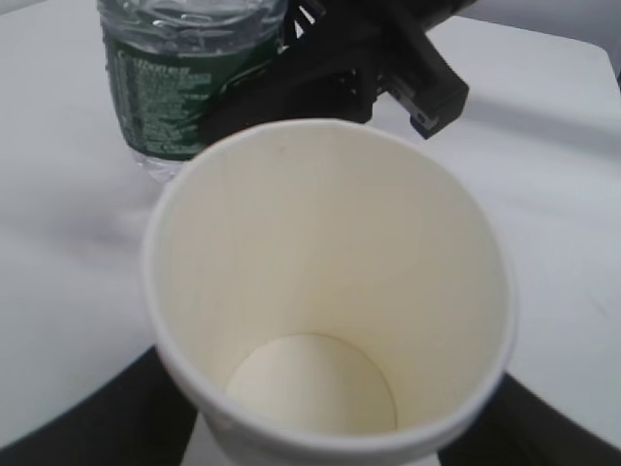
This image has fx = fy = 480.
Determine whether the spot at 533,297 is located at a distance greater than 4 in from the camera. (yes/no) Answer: yes
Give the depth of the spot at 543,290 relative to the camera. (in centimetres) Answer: 22.8 cm or so.
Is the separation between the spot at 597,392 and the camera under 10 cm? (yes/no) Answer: no
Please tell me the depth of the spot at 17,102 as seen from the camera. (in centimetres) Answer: The camera is 30.9 cm from the spot at 17,102.
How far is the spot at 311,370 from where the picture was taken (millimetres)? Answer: 153 mm or so.
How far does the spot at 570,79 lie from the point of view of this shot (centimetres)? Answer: That's 44.1 cm.
